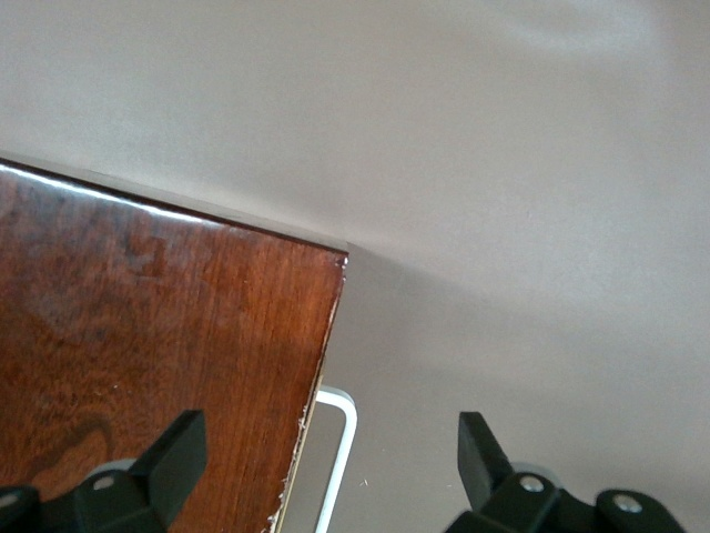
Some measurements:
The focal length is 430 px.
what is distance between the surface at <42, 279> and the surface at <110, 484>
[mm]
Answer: 149 millimeters
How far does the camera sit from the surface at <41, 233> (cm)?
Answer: 20.6 centimeters
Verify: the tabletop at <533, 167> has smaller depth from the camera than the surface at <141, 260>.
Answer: no
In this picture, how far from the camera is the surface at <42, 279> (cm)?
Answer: 20.8 centimeters
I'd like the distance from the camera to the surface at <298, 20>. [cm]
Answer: 40.1 centimeters
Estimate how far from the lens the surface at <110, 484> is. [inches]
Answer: 4.1 inches
